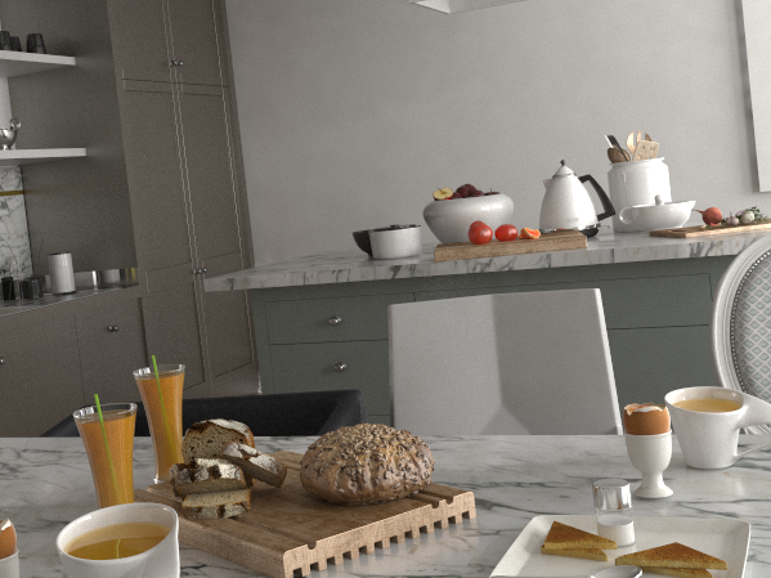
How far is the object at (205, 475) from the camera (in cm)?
134.7
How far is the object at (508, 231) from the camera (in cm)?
318.2
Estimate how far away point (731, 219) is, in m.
3.01
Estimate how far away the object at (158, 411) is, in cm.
151.9
